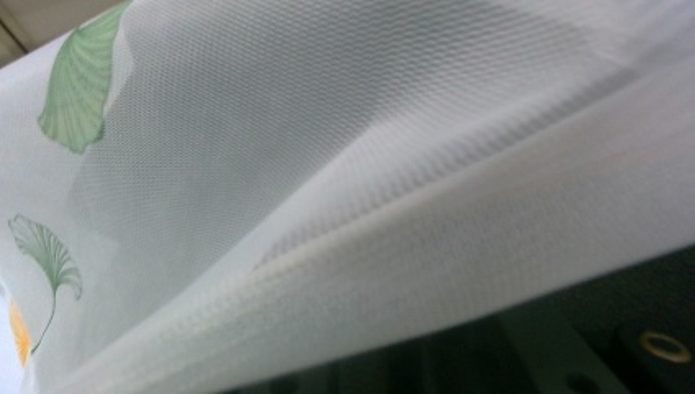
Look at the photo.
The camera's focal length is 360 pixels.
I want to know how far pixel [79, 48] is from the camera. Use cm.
11.6 cm
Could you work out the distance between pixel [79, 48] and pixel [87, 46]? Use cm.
0.4 cm
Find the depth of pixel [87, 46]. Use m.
0.115 m
